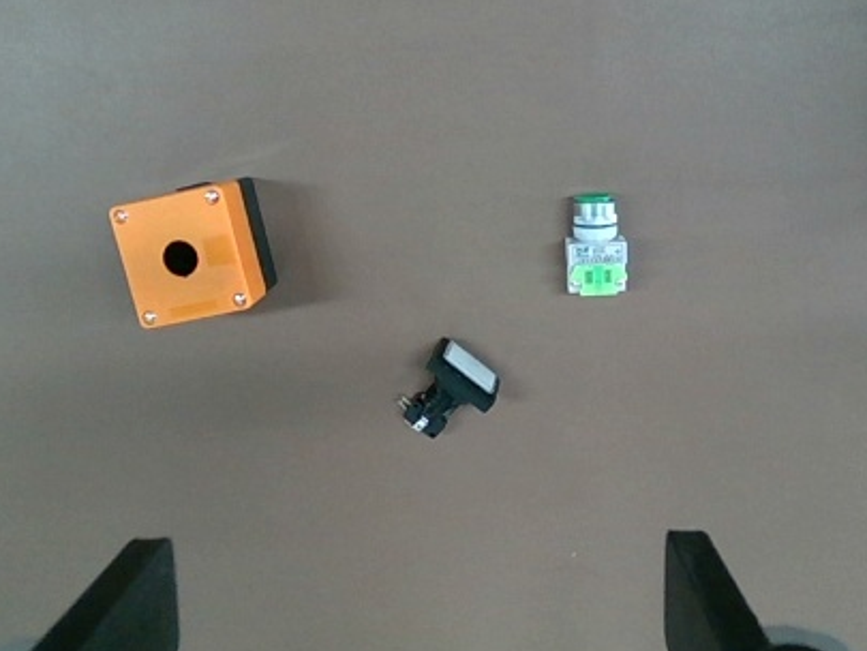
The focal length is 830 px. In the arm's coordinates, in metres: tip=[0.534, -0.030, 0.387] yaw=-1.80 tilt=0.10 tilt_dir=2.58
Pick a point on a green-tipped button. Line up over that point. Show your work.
Green-tipped button: pixel (596, 249)
Where the gripper would land: (481, 225)
Gap right in the picture ≈ 0.074 m
Gap up in the picture ≈ -0.012 m
Picture right, in the arm's axes = (cos(yaw), sin(yaw)) = (cos(-1.80), sin(-1.80)) = (-0.227, -0.974)
Picture up, in the arm's axes = (-sin(yaw), cos(yaw)) = (0.974, -0.227)
Move = gap right · picture right + gap up · picture up = 0.074 · (-0.227, -0.974) + (-0.012) · (0.974, -0.227) = (-0.028, -0.069) m
Goal = tip + move = (0.534, -0.030) + (-0.028, -0.069) = (0.506, -0.099) m
Length of the move = √((-0.028)² + (-0.069)²) = 0.074 m
Lined up before moving (within 0.02 m)? 0.074 ≥ 0.02, so no
